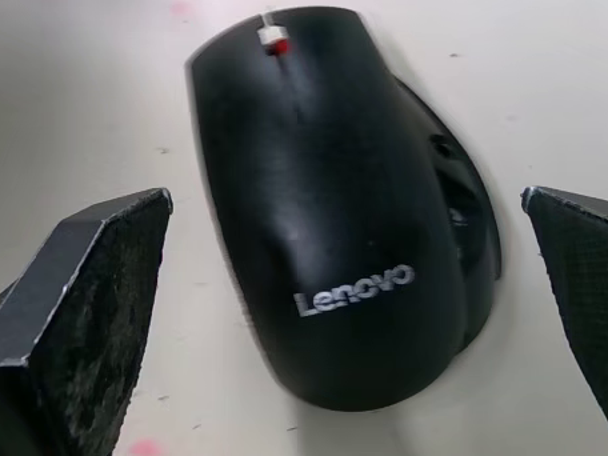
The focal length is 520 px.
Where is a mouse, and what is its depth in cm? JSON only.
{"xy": [352, 210], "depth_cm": 12.3}
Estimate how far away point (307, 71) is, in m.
0.15
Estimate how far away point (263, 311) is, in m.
0.12
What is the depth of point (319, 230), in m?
0.12
